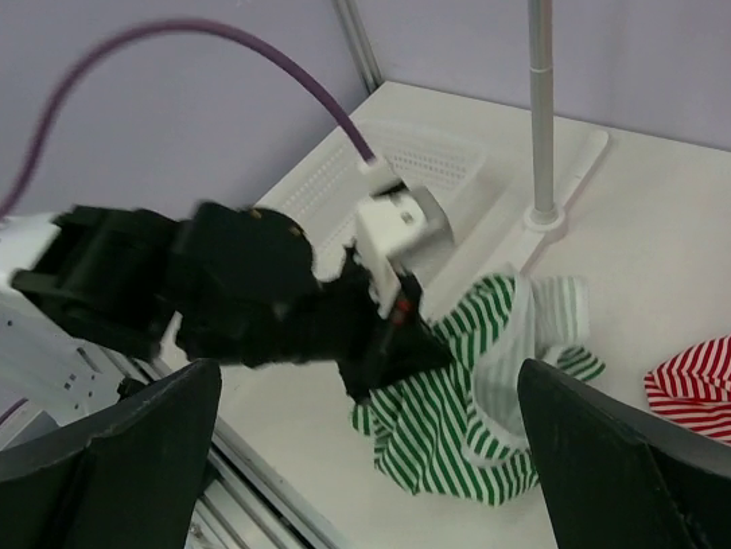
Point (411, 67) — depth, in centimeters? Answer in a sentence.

Along the camera's viewing axis, point (411, 67) is 103.0 cm out.

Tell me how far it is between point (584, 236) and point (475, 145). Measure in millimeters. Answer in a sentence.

distance from point (584, 236) to point (475, 145) is roughly 191 mm

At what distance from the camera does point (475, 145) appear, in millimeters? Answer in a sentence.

Point (475, 145) sits 727 mm from the camera.

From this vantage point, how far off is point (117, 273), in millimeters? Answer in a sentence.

The z-distance from the camera to point (117, 273) is 288 mm.

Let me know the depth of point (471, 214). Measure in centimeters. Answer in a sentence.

The distance between the lens and point (471, 214) is 79.2 cm.

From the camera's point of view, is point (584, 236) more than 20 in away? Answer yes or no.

Yes

